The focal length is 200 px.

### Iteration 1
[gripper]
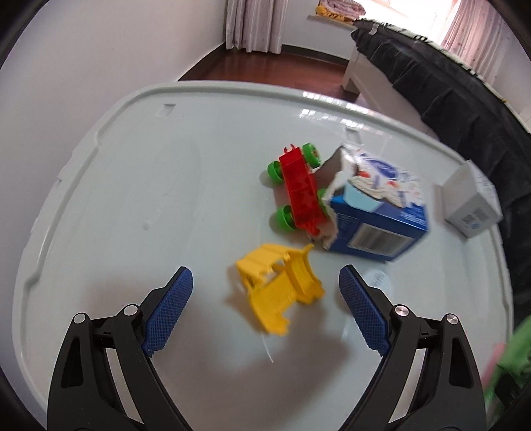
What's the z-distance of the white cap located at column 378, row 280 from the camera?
5 in

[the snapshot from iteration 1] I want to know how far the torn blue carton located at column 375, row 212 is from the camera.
4 in

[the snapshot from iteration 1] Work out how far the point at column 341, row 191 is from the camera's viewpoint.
4 in


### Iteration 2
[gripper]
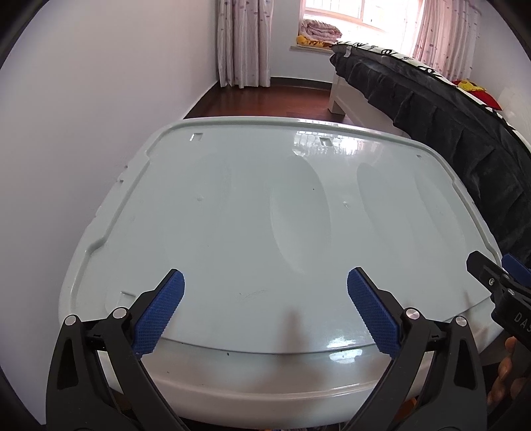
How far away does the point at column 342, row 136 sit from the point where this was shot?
14 in

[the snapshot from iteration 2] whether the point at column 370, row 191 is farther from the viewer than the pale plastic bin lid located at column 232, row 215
yes

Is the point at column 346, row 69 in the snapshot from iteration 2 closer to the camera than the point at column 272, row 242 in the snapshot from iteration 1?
no

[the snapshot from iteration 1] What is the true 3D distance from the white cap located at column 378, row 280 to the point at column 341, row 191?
3 in

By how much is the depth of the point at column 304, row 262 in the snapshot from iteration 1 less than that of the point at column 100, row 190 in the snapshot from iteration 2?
13 in

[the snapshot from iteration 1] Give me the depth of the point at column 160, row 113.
8 in

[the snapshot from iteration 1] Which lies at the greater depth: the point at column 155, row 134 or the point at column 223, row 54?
the point at column 223, row 54

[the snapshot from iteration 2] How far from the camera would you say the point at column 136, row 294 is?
6 in

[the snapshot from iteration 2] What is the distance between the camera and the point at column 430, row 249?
8 in

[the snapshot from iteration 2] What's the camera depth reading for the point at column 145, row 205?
9 in

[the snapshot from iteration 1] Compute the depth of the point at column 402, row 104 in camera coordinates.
22 in

